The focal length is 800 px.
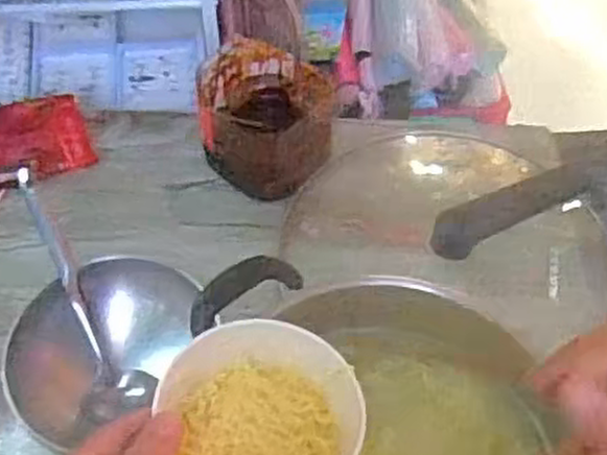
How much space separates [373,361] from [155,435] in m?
0.223

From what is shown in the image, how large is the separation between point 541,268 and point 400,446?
0.950 ft

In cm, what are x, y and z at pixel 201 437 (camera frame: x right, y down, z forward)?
(-5.7, 11.6, 44.8)

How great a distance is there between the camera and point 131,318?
0.684 meters

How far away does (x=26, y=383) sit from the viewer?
663 mm

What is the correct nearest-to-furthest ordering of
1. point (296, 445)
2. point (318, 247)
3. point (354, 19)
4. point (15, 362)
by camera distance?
1. point (296, 445)
2. point (15, 362)
3. point (318, 247)
4. point (354, 19)

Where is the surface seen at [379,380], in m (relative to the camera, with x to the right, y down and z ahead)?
(0.054, 0.109, 0.582)

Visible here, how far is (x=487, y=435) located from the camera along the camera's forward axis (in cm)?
57.2

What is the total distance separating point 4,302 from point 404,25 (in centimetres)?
70.3

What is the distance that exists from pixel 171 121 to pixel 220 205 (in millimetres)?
146

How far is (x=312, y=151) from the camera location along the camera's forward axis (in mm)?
869

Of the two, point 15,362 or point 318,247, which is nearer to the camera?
point 15,362

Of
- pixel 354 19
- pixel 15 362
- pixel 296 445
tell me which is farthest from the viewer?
pixel 354 19

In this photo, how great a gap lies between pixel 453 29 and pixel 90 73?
55.0cm

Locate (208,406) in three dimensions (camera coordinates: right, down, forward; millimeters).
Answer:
(-54, 101, 457)

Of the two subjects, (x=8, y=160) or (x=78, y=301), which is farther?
(x=8, y=160)

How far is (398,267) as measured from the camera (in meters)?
0.801

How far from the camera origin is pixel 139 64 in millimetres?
1052

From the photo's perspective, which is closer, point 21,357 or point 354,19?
point 21,357

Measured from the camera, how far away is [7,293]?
0.775m

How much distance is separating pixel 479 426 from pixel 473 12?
0.880 m

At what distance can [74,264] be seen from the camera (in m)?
0.703

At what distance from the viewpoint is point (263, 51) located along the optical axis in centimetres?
86.4
